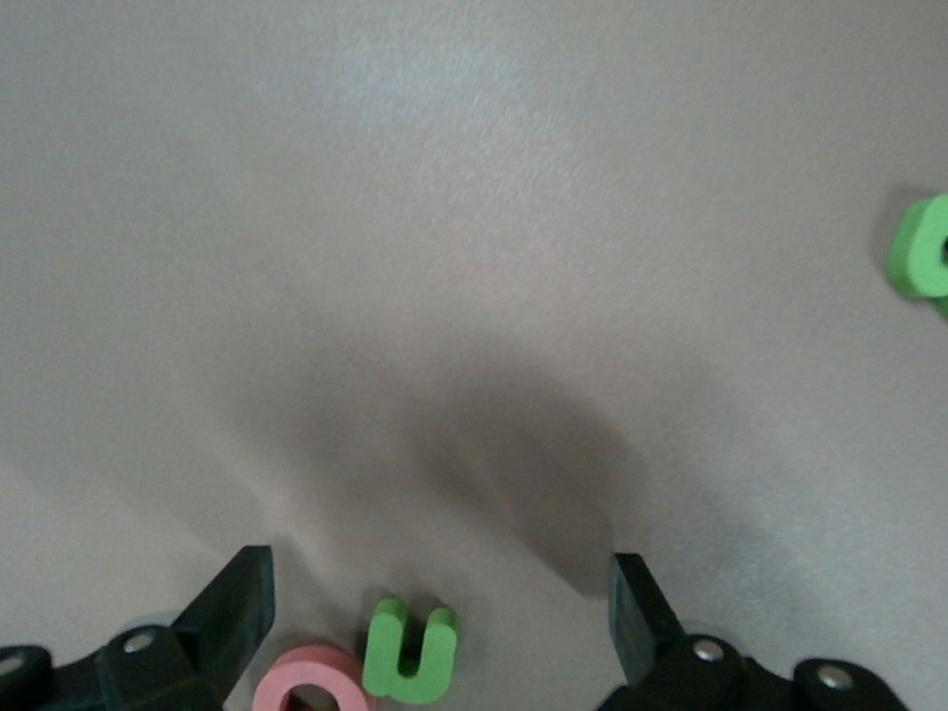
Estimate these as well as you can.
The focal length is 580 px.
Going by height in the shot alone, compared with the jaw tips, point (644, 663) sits lower.
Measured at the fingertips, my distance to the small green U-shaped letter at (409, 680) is 0.027 meters.
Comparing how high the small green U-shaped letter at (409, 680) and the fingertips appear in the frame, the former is lower.
